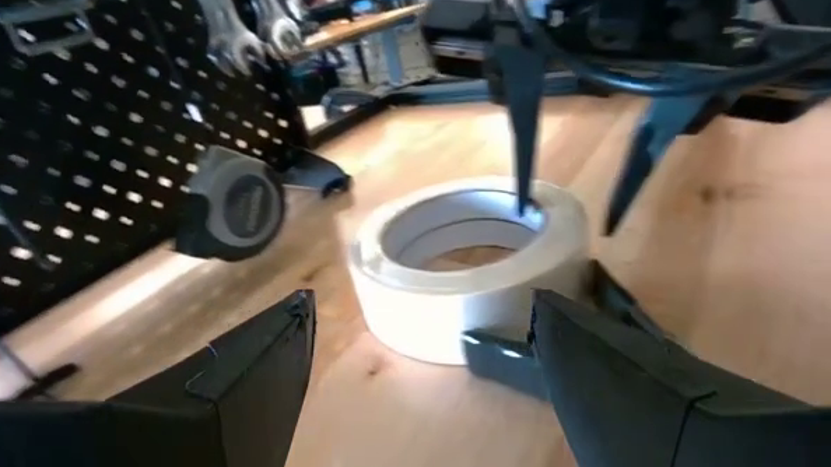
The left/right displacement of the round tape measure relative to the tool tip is 4.1 inches to the left.
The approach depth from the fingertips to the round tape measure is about 6.1 inches.
